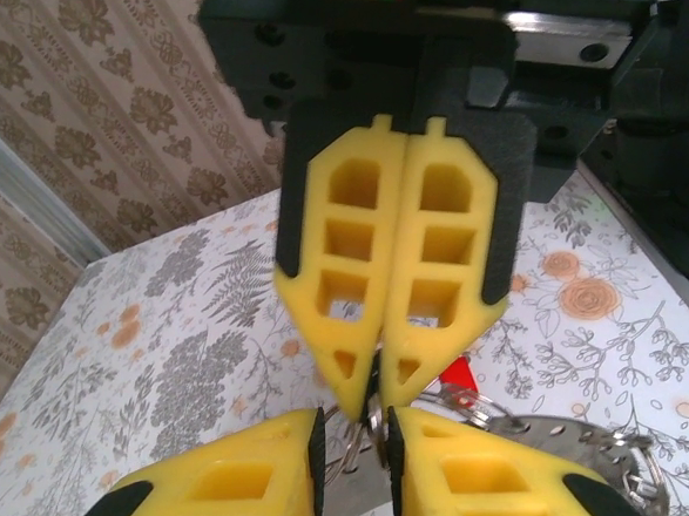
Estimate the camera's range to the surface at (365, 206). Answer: It's roughly 113 mm from the lens.
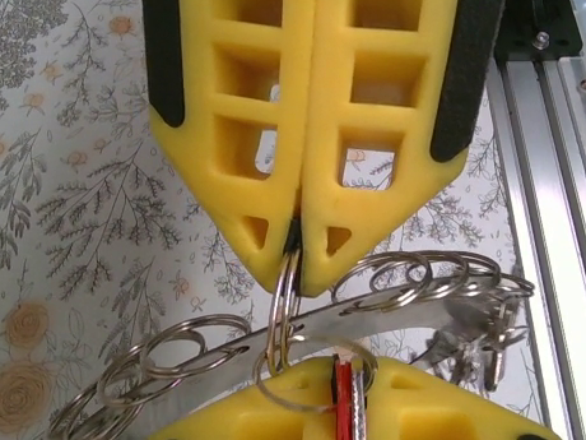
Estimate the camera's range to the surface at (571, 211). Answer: It's roughly 326 mm from the lens.
